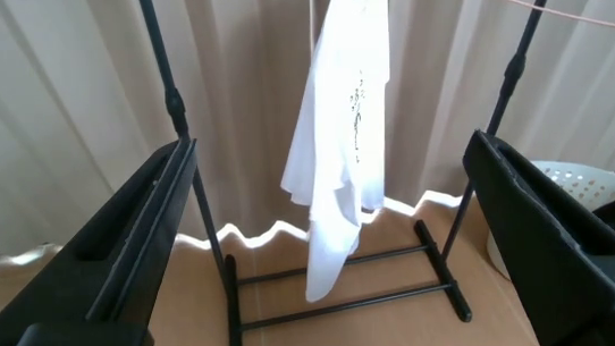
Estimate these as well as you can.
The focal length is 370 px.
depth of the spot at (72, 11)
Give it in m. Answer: 0.772
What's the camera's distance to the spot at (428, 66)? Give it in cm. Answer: 108.8
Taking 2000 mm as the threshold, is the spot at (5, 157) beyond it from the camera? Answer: No
